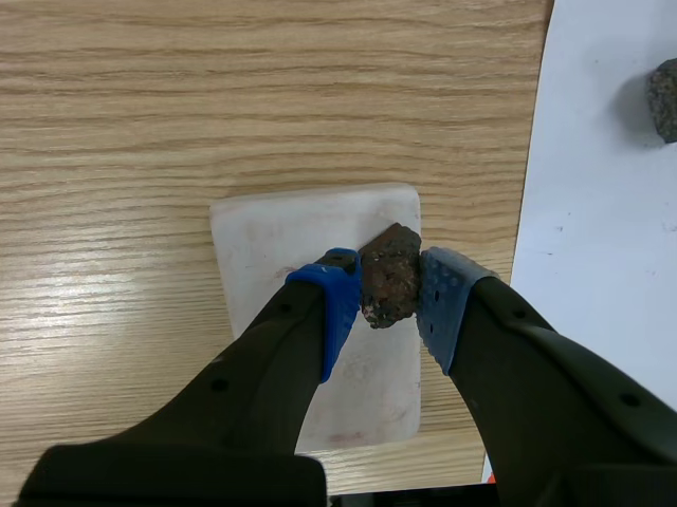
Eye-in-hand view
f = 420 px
- Tell me how far into the scene the plate at <285, 232> sits, measured from the camera. (Unit: centimetres) A rough figure will do. Number only.
= 12
- Is the point at <447, 437> nearer to the camera than the rock at <391, 276>, or the other way round?
= rock at <391, 276>
- Which sits closer to the camera, the point at <505, 344> or the point at <552, 130>, in this frame?
= point at <505, 344>
